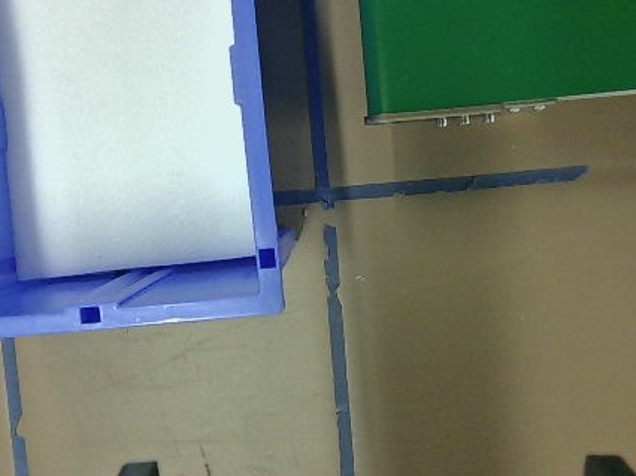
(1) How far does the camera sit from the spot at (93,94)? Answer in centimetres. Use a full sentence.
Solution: Relative to the camera, the spot at (93,94) sits at a depth of 46 cm.
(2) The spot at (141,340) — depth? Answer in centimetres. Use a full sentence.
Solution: The range from the camera to the spot at (141,340) is 51 cm.
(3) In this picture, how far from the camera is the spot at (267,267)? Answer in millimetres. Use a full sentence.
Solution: Seen from the camera, the spot at (267,267) lies at a depth of 361 mm.
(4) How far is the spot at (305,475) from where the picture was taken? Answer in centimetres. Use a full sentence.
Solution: Relative to the camera, the spot at (305,475) sits at a depth of 51 cm.
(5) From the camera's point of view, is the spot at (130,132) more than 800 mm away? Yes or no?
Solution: no
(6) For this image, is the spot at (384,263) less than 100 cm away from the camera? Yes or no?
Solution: yes
